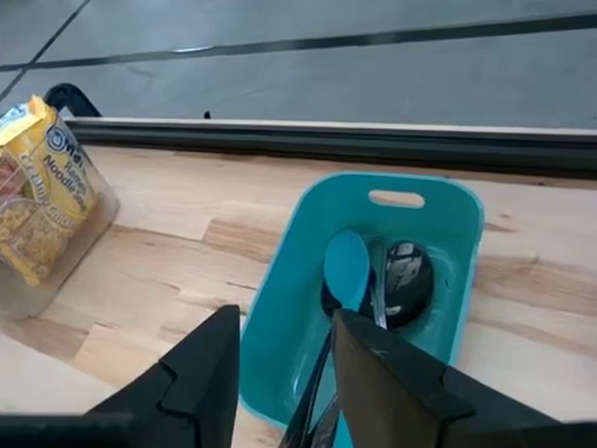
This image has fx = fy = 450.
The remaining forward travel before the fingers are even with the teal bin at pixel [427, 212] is 17cm.
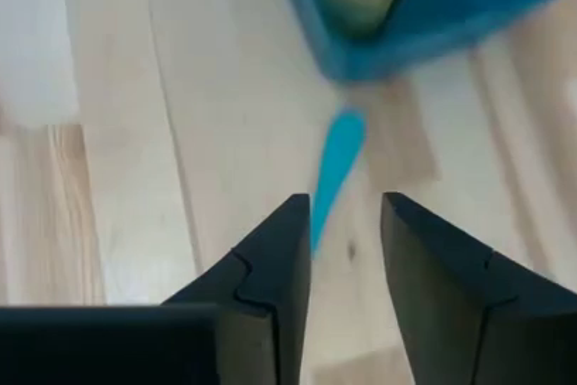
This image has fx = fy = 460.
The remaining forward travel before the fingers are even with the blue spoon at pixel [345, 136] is 13cm.
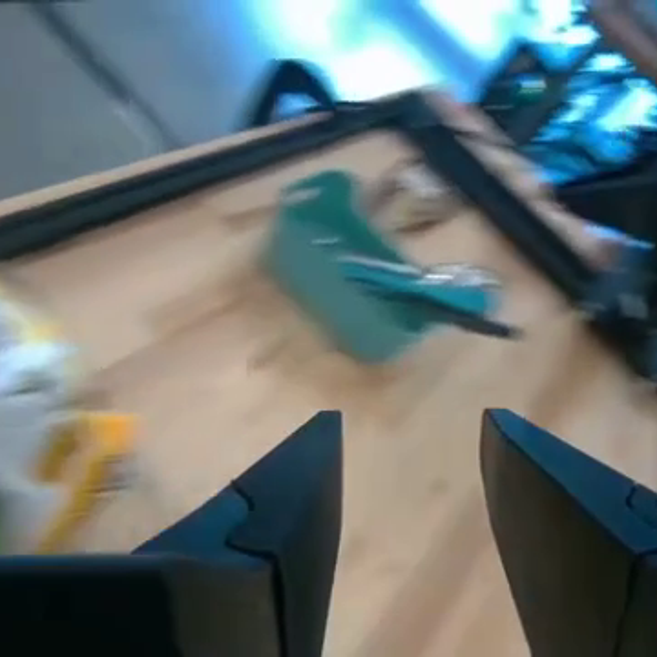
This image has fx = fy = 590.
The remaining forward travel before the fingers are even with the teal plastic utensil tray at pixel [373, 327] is 31cm.
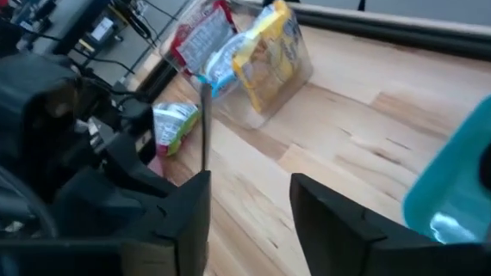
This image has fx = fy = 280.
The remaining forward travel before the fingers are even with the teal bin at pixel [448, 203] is 13cm.
